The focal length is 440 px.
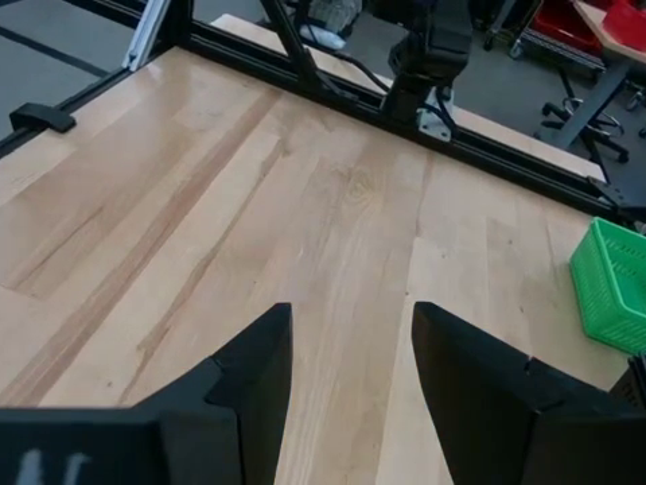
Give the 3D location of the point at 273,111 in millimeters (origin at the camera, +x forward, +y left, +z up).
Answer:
(611, 69, 184)

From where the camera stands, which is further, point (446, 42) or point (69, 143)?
point (446, 42)

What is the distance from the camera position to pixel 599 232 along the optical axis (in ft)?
1.69

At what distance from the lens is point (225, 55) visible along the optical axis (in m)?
0.66

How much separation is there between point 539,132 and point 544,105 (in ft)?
1.17

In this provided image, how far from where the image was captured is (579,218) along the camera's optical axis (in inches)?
25.48

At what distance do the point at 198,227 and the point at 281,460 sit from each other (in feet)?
0.74

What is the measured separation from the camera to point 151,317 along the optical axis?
0.34 m

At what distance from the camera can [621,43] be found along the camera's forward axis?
206.8 centimetres

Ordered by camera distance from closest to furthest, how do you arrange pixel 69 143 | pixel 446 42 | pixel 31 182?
1. pixel 31 182
2. pixel 69 143
3. pixel 446 42

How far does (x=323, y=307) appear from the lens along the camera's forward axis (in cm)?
40.0

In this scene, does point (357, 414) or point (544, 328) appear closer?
point (357, 414)

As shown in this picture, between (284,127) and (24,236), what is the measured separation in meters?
0.34

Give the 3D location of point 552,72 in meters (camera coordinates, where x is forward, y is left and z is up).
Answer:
(4.154, -2.154, 1.602)

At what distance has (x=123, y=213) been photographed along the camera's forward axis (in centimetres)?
40.6

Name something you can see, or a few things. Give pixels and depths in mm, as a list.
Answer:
- green basket [641, 293]: 551 mm

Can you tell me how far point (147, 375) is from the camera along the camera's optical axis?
310mm

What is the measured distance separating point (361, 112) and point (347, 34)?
265.4cm
